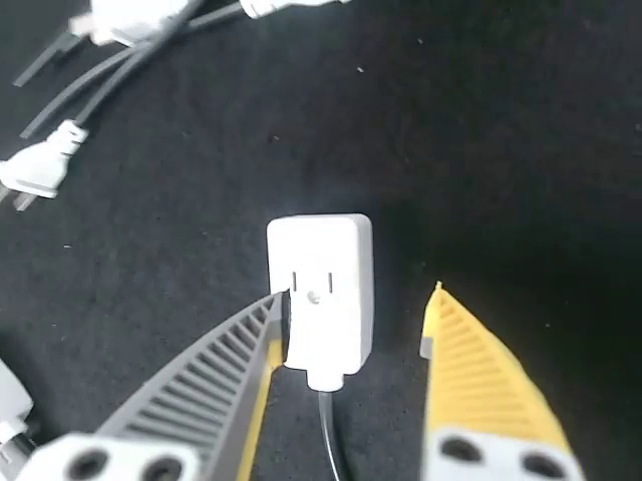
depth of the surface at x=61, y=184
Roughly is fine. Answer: ~22 centimeters
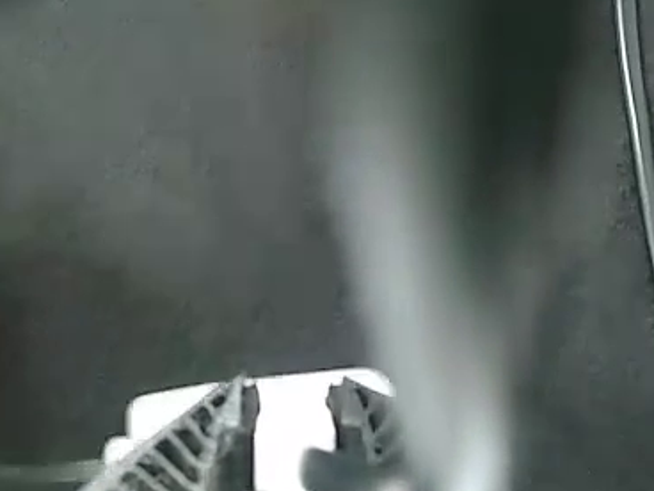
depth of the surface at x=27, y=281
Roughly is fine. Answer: ~19 centimeters
